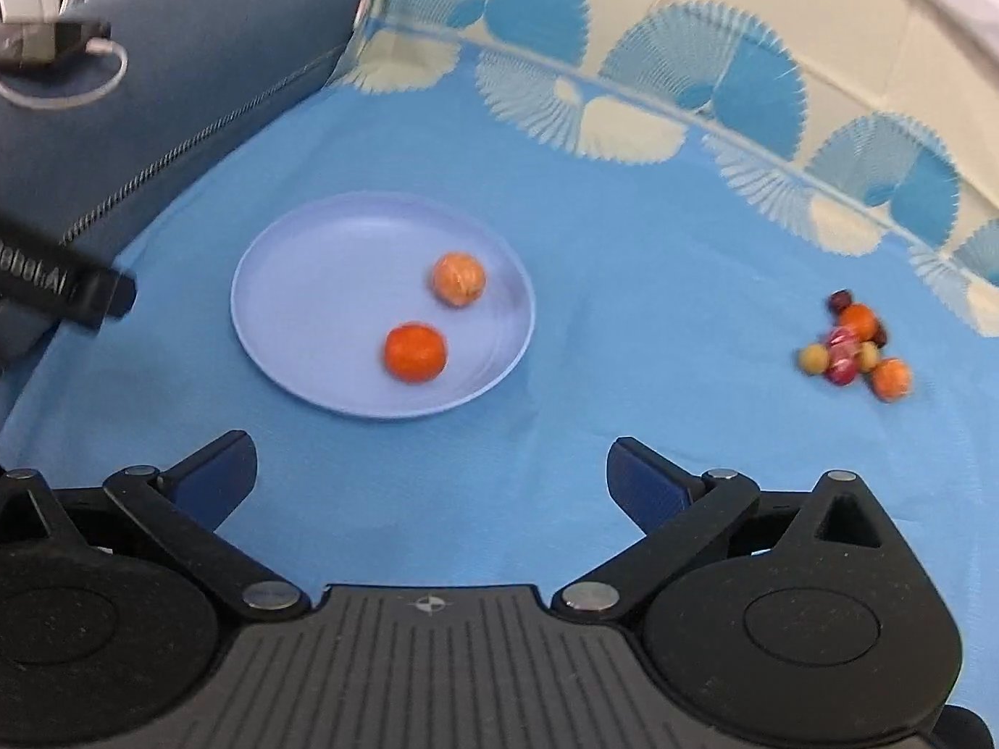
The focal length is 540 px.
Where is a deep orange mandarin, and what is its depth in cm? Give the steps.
Location: (414, 352)
Endpoints: (383, 348), (446, 358)
Size in pixels = sqrt((446 - 383)**2 + (358 - 348)**2) = 64 px
Real size ~ 3.8 cm
Distance from the camera = focal length * real size / size in pixels = 540 * 3.8 / 64 = 32.1 cm
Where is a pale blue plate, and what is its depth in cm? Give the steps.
Location: (322, 276)
Endpoints: (230, 297), (536, 314)
Size in pixels = sqrt((536 - 230)**2 + (314 - 297)**2) = 306 px
Real size ~ 19.9 cm
Distance from the camera = focal length * real size / size in pixels = 540 * 19.9 / 306 = 35.1 cm
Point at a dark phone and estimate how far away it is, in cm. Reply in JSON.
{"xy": [24, 40], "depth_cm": 28.0}
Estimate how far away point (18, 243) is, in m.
0.105
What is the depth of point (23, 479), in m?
0.074
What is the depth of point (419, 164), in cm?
50.5
